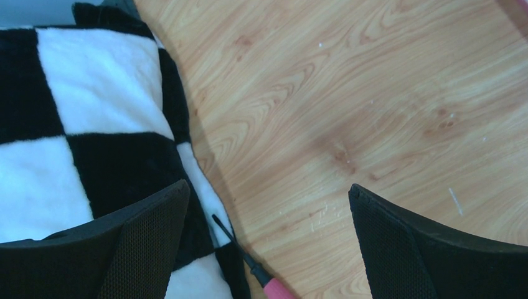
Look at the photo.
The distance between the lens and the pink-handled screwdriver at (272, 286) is 29cm.
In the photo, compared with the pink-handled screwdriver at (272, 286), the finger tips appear higher.
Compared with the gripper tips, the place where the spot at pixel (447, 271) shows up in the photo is lower.
